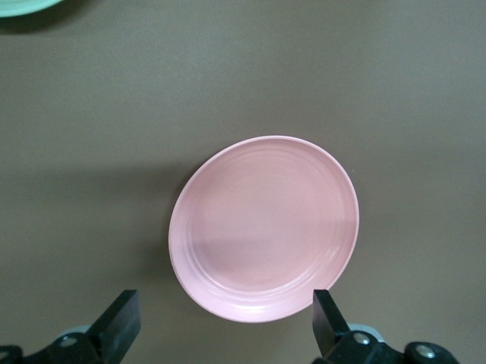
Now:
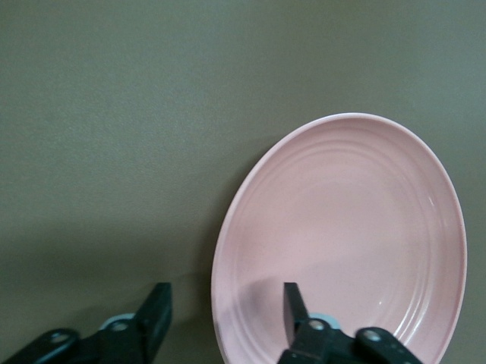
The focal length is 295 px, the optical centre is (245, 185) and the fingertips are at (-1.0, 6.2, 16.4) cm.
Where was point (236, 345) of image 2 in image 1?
[188, 269]
